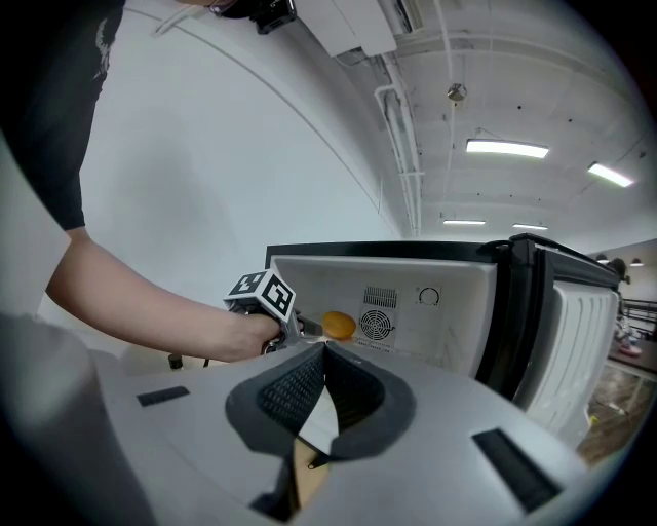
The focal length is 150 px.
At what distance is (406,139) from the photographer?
135.6 cm

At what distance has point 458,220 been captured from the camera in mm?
3389

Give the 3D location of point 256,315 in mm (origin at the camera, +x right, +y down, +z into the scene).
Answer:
(-101, 72, 199)

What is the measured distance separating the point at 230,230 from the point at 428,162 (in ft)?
11.25

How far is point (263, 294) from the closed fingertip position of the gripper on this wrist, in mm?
127

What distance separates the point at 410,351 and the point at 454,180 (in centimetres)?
380.0

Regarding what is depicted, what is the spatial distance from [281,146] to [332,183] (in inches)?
18.38

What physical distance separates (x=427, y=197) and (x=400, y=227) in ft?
3.36

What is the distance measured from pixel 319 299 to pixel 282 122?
0.87 meters

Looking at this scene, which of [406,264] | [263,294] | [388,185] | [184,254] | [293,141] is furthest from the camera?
[388,185]

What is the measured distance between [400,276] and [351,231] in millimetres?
1031

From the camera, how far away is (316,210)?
2.991 feet

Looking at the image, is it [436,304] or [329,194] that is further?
[329,194]

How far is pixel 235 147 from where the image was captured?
0.46m

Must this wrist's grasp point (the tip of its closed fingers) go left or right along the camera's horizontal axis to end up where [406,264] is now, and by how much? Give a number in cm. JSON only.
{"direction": "right", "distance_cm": 10.1}

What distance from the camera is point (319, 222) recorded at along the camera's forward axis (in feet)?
3.10

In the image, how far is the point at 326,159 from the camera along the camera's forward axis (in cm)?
96.0

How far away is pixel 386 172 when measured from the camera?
2248 millimetres

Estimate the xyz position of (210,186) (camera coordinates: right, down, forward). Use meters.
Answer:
(-0.396, -0.262, 0.417)

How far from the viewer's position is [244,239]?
0.55m

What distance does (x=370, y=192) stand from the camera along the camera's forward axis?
66.36 inches

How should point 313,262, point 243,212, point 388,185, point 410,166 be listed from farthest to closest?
point 388,185
point 410,166
point 243,212
point 313,262

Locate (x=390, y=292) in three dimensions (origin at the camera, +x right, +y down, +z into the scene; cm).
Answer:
(15.5, 7.1, 36.8)

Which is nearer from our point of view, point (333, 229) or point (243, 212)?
point (243, 212)

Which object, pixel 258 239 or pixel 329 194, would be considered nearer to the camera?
pixel 258 239

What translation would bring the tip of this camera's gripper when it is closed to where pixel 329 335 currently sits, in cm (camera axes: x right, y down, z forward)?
(0.8, 11.1, 23.0)

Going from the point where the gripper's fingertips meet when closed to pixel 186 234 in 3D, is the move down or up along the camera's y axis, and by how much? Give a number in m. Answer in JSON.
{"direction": "up", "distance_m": 0.143}
